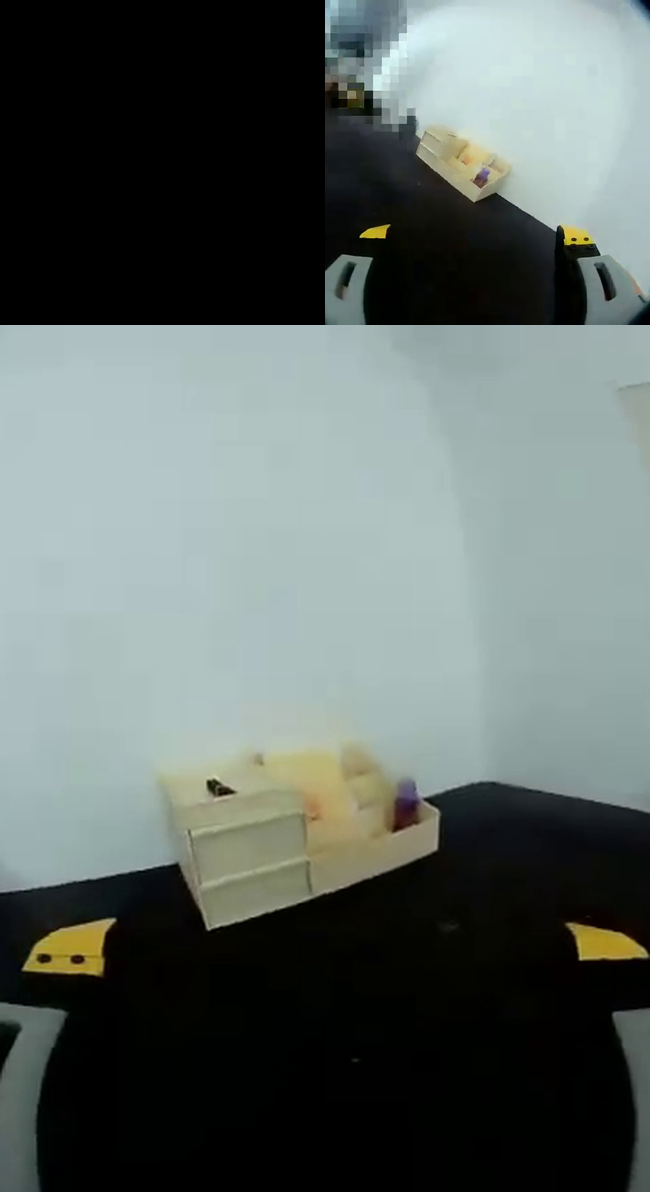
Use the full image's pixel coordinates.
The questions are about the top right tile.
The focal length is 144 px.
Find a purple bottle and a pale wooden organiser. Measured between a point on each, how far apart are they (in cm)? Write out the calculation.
Purple bottle: at (482, 177), depth ≈ 47.8 cm
Pale wooden organiser: at (458, 162), depth ≈ 57.6 cm
Offset across the image ≈ 10.3 cm
Depth offset = 57.6 - 47.8 = 9.8 cm
Distance = sqrt(offset across the image^2 + depth offset^2) = sqrt(10.3^2 + 9.8^2) = 14.2 cm
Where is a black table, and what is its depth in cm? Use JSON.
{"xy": [431, 223], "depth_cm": 27.2}
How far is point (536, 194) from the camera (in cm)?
56.5
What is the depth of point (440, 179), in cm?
49.8
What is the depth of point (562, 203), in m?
0.508
